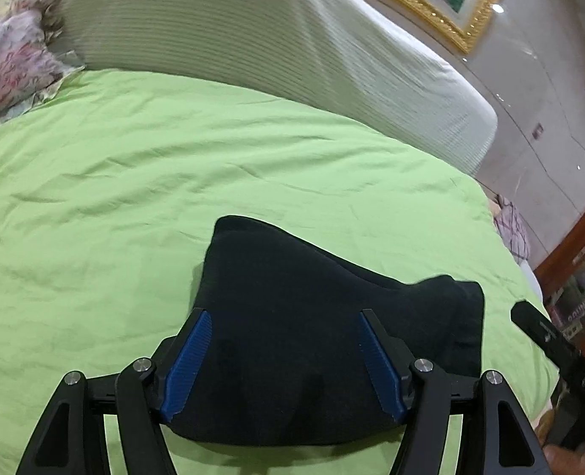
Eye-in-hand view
camera-nearest of the green bedsheet at pixel (118, 180) and the striped white headboard cushion at pixel (271, 35): The green bedsheet
the black pants at pixel (310, 333) depth estimate: 15.1 centimeters
Euclidean distance the black pants at pixel (310, 333) to the striped white headboard cushion at pixel (271, 35): 50.4 centimeters
measured depth of the surface at (161, 298): 18.5 centimeters
